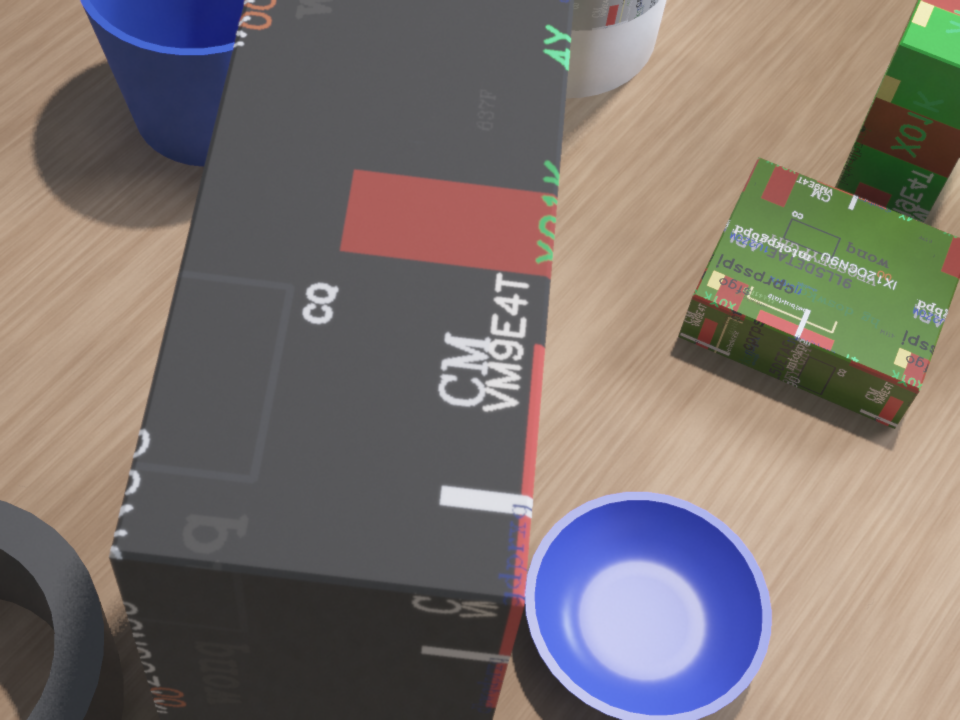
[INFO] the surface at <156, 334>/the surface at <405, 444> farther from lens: surface at <156, 334>
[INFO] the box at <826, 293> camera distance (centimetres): 54.9
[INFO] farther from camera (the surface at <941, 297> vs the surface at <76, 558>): surface at <941, 297>
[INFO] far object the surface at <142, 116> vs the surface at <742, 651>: surface at <142, 116>
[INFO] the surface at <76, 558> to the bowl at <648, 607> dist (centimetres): 18.8
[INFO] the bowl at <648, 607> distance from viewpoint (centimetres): 50.6
